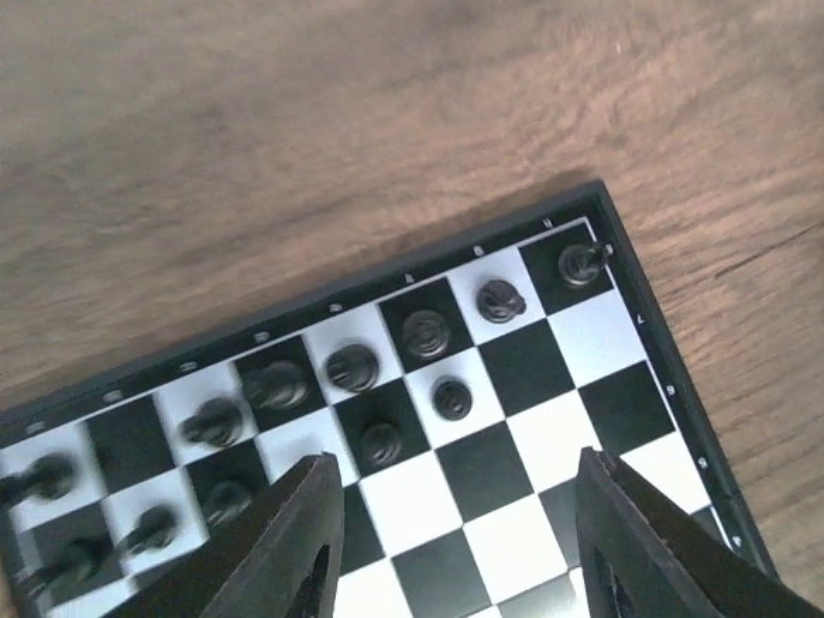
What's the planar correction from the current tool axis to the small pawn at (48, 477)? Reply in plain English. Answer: Go 15.5 cm left and 8.2 cm down.
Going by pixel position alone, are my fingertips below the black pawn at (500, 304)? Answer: Yes.
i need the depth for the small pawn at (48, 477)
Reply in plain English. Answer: 20.7 cm, roughly.
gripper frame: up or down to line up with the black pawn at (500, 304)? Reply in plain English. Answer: It's down in the gripper's frame.
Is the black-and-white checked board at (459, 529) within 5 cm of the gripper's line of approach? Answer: no
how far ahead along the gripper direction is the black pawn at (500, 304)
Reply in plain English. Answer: It's 12.5 cm.
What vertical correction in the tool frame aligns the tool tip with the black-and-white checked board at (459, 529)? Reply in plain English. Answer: The gripper should go 10.8 cm down.
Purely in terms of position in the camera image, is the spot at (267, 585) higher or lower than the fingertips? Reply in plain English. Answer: In the camera image, the spot at (267, 585) appears lower than the fingertips.
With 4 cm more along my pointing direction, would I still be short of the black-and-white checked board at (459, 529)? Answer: yes
